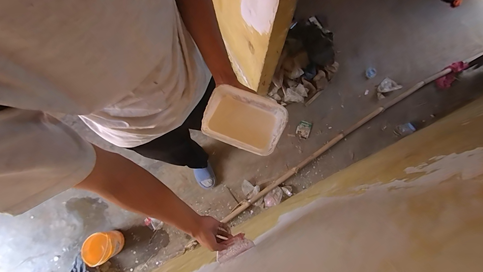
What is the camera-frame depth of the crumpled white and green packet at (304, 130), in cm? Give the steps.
Edges: (306, 121), (300, 137)
Physical size across the line of sight ≈ 12.5 cm
Size in the image = √((306 − 300)² + (137 − 121)²) = 17 px
Focal length ≈ 210 px
Depth = focal length × physical size ÷ size in the image = 210 × 12.5 ÷ 17 = 154.4 cm
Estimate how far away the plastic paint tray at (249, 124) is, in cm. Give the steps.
Edges: (206, 106), (282, 133)
Physical size across the line of sight ≈ 18.0 cm
Size in the image = √((282 − 206)² + (133 − 106)²) = 81 px
Depth = focal length × physical size ÷ size in the image = 210 × 18.0 ÷ 81 = 46.7 cm
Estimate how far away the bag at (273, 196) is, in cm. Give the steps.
Edges: (264, 204), (282, 192)
Physical size across the line of sight ≈ 13.9 cm
Size in the image = √((282 − 264)² + (204 − 192)²) = 22 px
Depth = focal length × physical size ÷ size in the image = 210 × 13.9 ÷ 22 = 132.7 cm
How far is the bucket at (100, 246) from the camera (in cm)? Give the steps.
Edges: (82, 259), (121, 232)
Physical size across the line of sight ≈ 26.5 cm
Size in the image = √((121 − 82)² + (259 − 232)²) = 47 px
Depth = focal length × physical size ÷ size in the image = 210 × 26.5 ÷ 47 = 118.4 cm
